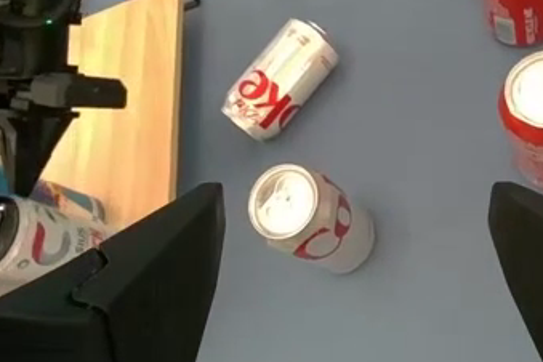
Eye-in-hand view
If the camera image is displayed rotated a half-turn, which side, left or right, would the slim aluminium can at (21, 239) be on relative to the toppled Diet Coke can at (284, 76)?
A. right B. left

A.

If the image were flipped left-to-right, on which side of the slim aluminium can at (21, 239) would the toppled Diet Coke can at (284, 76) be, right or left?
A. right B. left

B.

